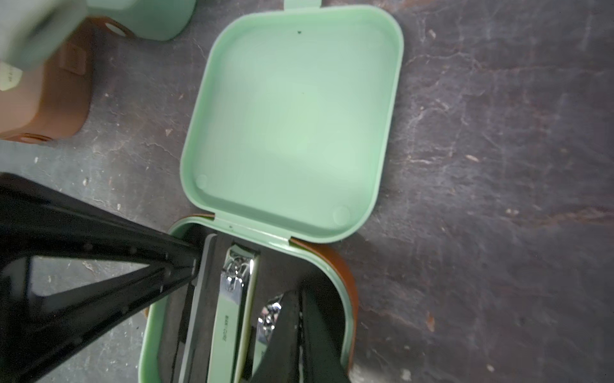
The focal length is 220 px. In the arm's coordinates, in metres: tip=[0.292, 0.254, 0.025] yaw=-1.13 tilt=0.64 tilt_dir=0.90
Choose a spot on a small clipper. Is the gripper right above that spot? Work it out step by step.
Small clipper: pixel (267, 318)
Spot straight below the gripper: (313, 294)
Gap right in the image ≈ -0.006 m
Gap up in the image ≈ 0.005 m (measured parallel to the ground, though from here the point appears below the landing spot)
Image right, in the arm's axes = (cos(yaw), sin(yaw)) = (cos(-1.13), sin(-1.13)) = (0.427, -0.904)
Image up, in the arm's axes = (-sin(yaw), cos(yaw)) = (0.904, 0.427)
Move = gap right · image right + gap up · image up = -0.006 · (0.427, -0.904) + 0.005 · (0.904, 0.427) = (0.002, 0.008) m
Goal = tip + move = (0.292, 0.254) + (0.002, 0.008) = (0.294, 0.262) m
Length of the move = √(0.002² + 0.008²) = 0.008 m
Lined up (within 0.02 m)? 0.008 < 0.02, so yes
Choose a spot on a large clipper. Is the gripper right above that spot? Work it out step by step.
Large clipper: pixel (232, 308)
Spot straight below the gripper: (313, 294)
Gap right in the image ≈ -0.038 m
Gap up in the image ≈ -0.005 m
Image right, in the arm's axes = (cos(yaw), sin(yaw)) = (cos(-1.13), sin(-1.13)) = (0.427, -0.904)
Image up, in the arm's axes = (-sin(yaw), cos(yaw)) = (0.904, 0.427)
Move = gap right · image right + gap up · image up = -0.038 · (0.427, -0.904) + (-0.005) · (0.904, 0.427) = (-0.021, 0.032) m
Goal = tip + move = (0.292, 0.254) + (-0.021, 0.032) = (0.271, 0.286) m
Length of the move = √((-0.021)² + 0.032²) = 0.038 m
Lined up (within 0.02 m)? 0.038 ≥ 0.02, so no
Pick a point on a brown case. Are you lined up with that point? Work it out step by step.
Brown case: pixel (50, 100)
Spot straight below the gripper: (313, 294)
Gap right in the image ≈ -0.199 m
Gap up in the image ≈ 0.117 m
Image right, in the arm's axes = (cos(yaw), sin(yaw)) = (cos(-1.13), sin(-1.13)) = (0.427, -0.904)
Image up, in the arm's axes = (-sin(yaw), cos(yaw)) = (0.904, 0.427)
Move = gap right · image right + gap up · image up = -0.199 · (0.427, -0.904) + 0.117 · (0.904, 0.427) = (0.021, 0.230) m
Goal = tip + move = (0.292, 0.254) + (0.021, 0.230) = (0.313, 0.484) m
Length of the move = √(0.021² + 0.230²) = 0.231 m
Lined up (within 0.02 m)? 0.231 ≥ 0.02, so no
